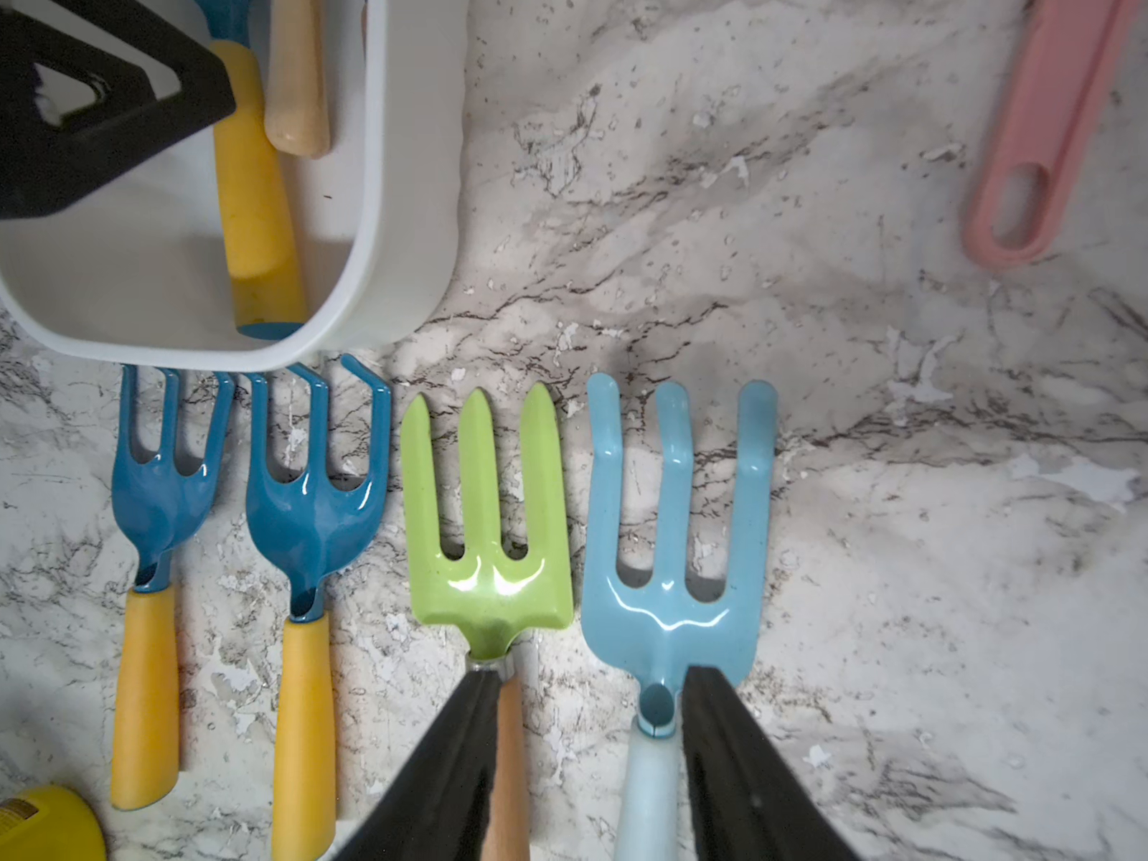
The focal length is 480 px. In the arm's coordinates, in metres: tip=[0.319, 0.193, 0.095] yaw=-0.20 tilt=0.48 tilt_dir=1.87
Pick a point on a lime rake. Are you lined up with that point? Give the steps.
Lime rake: pixel (491, 536)
Going straight down, the gripper lands at: (639, 558)
Gap right in the picture: about -0.057 m
Gap up in the picture: about 0.007 m
Picture right, in the arm's axes = (cos(yaw), sin(yaw)) = (cos(-0.20), sin(-0.20)) = (0.980, -0.199)
Picture up, in the arm's axes = (-sin(yaw), cos(yaw)) = (0.199, 0.980)
Move = gap right * picture right + gap up * picture up = -0.057 * (0.980, -0.199) + 0.007 * (0.199, 0.980) = (-0.054, 0.018) m
New position = tip + move = (0.319, 0.193) + (-0.054, 0.018) = (0.265, 0.211) m
Length of the move = sqrt((-0.054)^2 + 0.018^2) = 0.057 m
Lined up (within 0.02 m)? 0.057 >= 0.02, so no
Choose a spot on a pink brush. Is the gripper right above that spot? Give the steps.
Pink brush: pixel (1036, 148)
Going straight down, the gripper lands at: (639, 558)
Gap right in the picture: about 0.116 m
Gap up in the picture: about 0.126 m
Picture right, in the arm's axes = (cos(yaw), sin(yaw)) = (cos(-0.20), sin(-0.20)) = (0.980, -0.199)
Picture up, in the arm's axes = (-sin(yaw), cos(yaw)) = (0.199, 0.980)
Move = gap right * picture right + gap up * picture up = 0.116 * (0.980, -0.199) + 0.126 * (0.199, 0.980) = (0.139, 0.100) m
New position = tip + move = (0.319, 0.193) + (0.139, 0.100) = (0.458, 0.293) m
Length of the move = sqrt(0.139^2 + 0.100^2) = 0.171 m
Lined up (within 0.02 m)? 0.171 >= 0.02, so no
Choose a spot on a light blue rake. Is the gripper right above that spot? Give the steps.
Light blue rake: pixel (677, 568)
Going straight down, the gripper lands at: (639, 558)
Gap right in the picture: about 0.015 m
Gap up in the picture: about 0.000 m
Picture right, in the arm's axes = (cos(yaw), sin(yaw)) = (cos(-0.20), sin(-0.20)) = (0.980, -0.199)
Picture up, in the arm's axes = (-sin(yaw), cos(yaw)) = (0.199, 0.980)
Move = gap right * picture right + gap up * picture up = 0.015 * (0.980, -0.199) + 0.000 * (0.199, 0.980) = (0.015, -0.003) m
New position = tip + move = (0.319, 0.193) + (0.015, -0.003) = (0.334, 0.190) m
Length of the move = sqrt(0.015^2 + (-0.003)^2) = 0.015 m
Lined up (within 0.02 m)? 0.015 < 0.02, so yes
